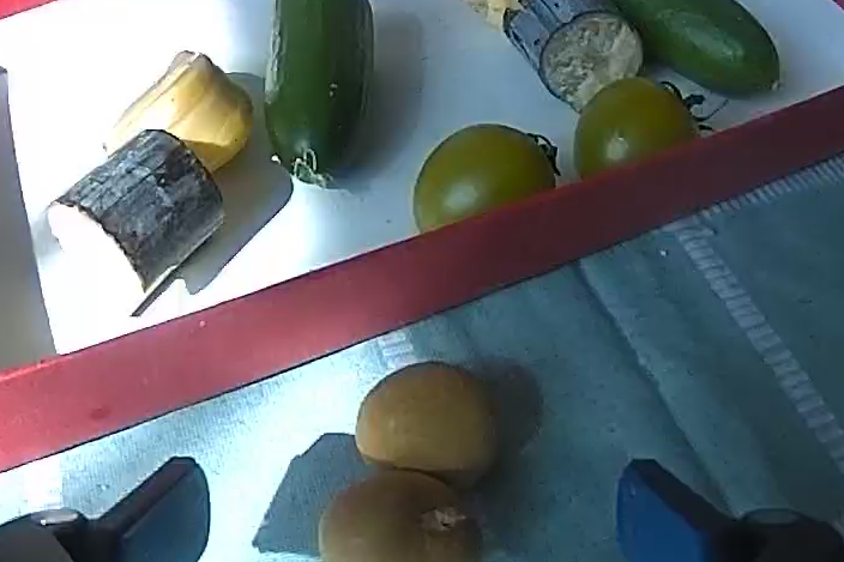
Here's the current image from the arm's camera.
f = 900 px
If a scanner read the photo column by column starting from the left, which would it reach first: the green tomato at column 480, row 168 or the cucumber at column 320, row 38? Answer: the cucumber
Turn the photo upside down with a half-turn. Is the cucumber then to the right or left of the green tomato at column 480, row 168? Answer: right
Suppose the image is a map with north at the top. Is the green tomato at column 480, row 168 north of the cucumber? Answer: no
